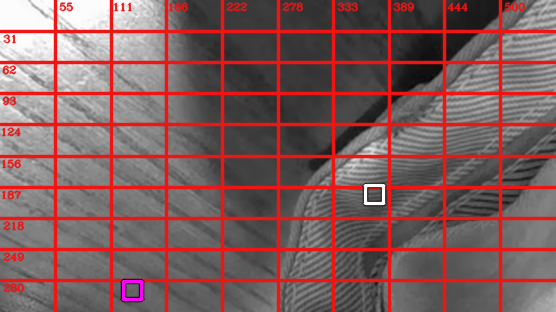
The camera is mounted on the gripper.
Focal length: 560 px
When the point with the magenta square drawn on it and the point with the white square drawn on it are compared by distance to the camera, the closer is the point with the white square drawn on it.
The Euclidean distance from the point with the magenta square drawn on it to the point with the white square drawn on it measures 2 inches.
